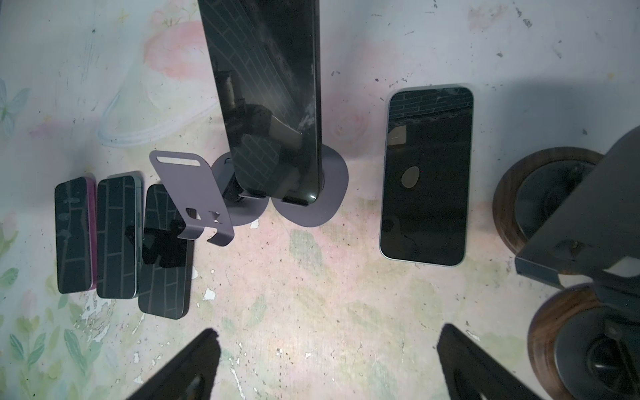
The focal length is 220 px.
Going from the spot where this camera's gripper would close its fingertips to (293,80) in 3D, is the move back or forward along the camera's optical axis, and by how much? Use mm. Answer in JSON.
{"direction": "forward", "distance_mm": 32}

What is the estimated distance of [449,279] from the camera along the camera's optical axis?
199 millimetres

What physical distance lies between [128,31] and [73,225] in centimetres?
27.2

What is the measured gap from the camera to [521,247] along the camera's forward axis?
0.18 m

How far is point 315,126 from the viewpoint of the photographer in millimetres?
134

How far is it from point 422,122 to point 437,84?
0.138 ft

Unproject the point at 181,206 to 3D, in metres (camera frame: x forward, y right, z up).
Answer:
(0.216, -0.138, 0.002)

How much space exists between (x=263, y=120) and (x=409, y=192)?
136 millimetres

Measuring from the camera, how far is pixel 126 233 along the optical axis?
0.954ft

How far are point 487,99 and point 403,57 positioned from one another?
0.09 m

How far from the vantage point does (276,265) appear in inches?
9.51

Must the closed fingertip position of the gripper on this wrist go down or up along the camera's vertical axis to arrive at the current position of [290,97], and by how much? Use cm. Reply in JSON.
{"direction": "up", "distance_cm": 11.1}

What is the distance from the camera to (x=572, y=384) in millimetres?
166

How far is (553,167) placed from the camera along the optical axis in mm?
177

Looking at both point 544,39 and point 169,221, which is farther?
point 169,221

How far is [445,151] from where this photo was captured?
0.20m

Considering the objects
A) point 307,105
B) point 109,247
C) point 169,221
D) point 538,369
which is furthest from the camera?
point 109,247

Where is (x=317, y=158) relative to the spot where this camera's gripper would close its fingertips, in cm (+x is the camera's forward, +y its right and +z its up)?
(5.0, -0.4, 8.0)

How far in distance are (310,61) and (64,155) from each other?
1.485 ft

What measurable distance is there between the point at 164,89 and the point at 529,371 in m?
0.48

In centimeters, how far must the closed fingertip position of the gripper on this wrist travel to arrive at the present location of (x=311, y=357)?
15.7

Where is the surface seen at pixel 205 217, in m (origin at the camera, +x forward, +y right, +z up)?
(0.219, -0.116, -0.008)

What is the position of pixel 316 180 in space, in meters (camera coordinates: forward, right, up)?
(0.152, -0.006, 0.018)

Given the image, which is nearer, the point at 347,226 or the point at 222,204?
the point at 222,204

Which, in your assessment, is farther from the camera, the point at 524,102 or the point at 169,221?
the point at 169,221

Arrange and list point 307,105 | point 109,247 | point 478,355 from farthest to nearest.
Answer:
1. point 109,247
2. point 307,105
3. point 478,355

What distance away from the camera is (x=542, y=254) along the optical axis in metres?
0.15
